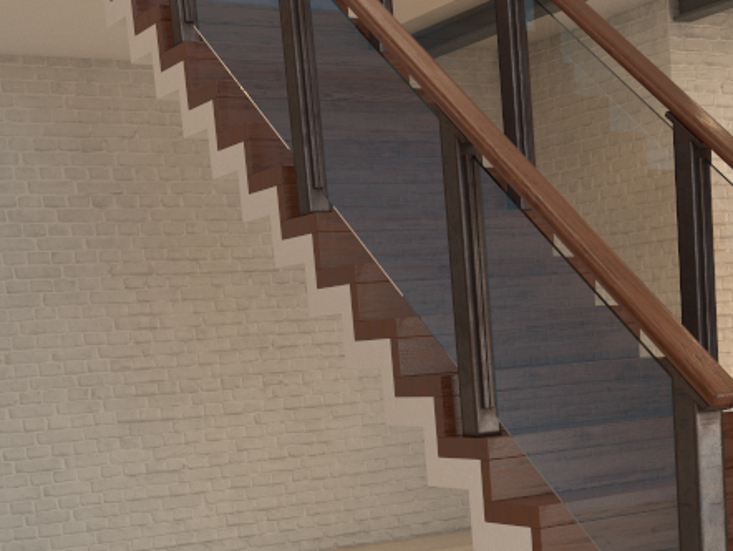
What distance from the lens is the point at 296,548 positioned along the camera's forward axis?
29.2ft

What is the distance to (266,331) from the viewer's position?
8935mm

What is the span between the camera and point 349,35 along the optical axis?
5057 mm

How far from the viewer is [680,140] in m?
4.89

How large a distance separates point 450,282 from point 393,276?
13.9 inches

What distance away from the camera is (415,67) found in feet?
15.1

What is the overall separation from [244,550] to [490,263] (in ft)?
15.8

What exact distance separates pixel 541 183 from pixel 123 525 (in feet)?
16.2

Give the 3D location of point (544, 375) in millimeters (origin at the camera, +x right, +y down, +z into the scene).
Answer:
(501, 273, 4125)

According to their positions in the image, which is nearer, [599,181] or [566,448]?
[566,448]

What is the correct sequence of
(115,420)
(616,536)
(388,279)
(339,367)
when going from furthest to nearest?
(339,367), (115,420), (388,279), (616,536)

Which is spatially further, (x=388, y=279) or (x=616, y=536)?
(x=388, y=279)

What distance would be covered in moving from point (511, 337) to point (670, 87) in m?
1.23

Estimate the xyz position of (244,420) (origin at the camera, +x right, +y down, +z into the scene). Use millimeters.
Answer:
(-732, 858, 8811)

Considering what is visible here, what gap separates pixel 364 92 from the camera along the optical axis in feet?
16.4

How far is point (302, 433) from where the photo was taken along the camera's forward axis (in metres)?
8.98

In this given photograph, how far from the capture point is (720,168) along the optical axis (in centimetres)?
866

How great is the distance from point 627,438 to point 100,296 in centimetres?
518

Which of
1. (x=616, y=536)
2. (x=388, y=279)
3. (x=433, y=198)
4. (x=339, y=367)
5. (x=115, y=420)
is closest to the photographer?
(x=616, y=536)

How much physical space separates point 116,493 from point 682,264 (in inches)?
177

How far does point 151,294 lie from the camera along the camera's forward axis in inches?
340

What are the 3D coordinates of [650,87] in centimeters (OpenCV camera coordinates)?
(95, -62, 501)
